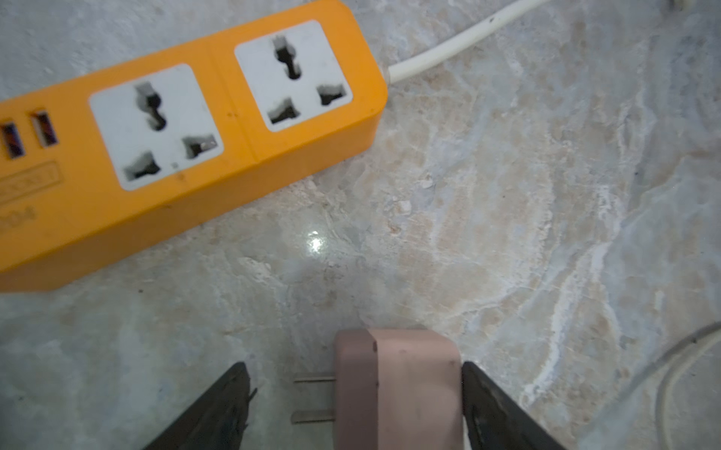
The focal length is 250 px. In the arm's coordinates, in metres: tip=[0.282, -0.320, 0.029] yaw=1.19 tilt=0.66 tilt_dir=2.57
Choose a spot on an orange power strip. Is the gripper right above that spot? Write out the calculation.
Orange power strip: pixel (186, 128)
Where the gripper would land: (350, 358)
Gap right in the image ≈ -0.059 m
Gap up in the image ≈ 0.081 m
Image right, in the arm's axes = (cos(yaw), sin(yaw)) = (cos(1.19), sin(1.19)) = (0.372, 0.928)
Image up, in the arm's axes = (-sin(yaw), cos(yaw)) = (-0.928, 0.372)
Move = gap right × image right + gap up × image up = -0.059 × (0.372, 0.928) + 0.081 × (-0.928, 0.372) = (-0.097, -0.025) m
New position = tip + move = (0.282, -0.320) + (-0.097, -0.025) = (0.185, -0.345) m
Length of the move = √((-0.097)² + (-0.025)²) = 0.100 m
Lined up (within 0.02 m)? 0.100 ≥ 0.02, so no
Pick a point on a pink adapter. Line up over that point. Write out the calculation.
Pink adapter: pixel (402, 390)
Where the gripper would land: (350, 358)
Gap right in the image ≈ 0.015 m
Gap up in the image ≈ -0.003 m
Image right, in the arm's axes = (cos(yaw), sin(yaw)) = (cos(1.19), sin(1.19)) = (0.372, 0.928)
Image up, in the arm's axes = (-sin(yaw), cos(yaw)) = (-0.928, 0.372)
Move = gap right × image right + gap up × image up = 0.015 × (0.372, 0.928) + (-0.003) × (-0.928, 0.372) = (0.008, 0.013) m
New position = tip + move = (0.282, -0.320) + (0.008, 0.013) = (0.290, -0.307) m
Length of the move = √(0.008² + 0.013²) = 0.015 m
Lined up before the move (within 0.02 m)? 0.015 < 0.02, so yes
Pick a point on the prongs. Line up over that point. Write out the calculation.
Prongs: pixel (313, 417)
Where the gripper would land: (350, 358)
Gap right in the image ≈ -0.015 m
Gap up in the image ≈ -0.021 m
Image right, in the arm's axes = (cos(yaw), sin(yaw)) = (cos(1.19), sin(1.19)) = (0.372, 0.928)
Image up, in the arm's axes = (-sin(yaw), cos(yaw)) = (-0.928, 0.372)
Move = gap right × image right + gap up × image up = -0.015 × (0.372, 0.928) + (-0.021) × (-0.928, 0.372) = (0.014, -0.022) m
New position = tip + move = (0.282, -0.320) + (0.014, -0.022) = (0.296, -0.342) m
Length of the move = √(0.014² + (-0.022)²) = 0.026 m
Lined up before the move (within 0.02 m)? 0.026 ≥ 0.02, so no
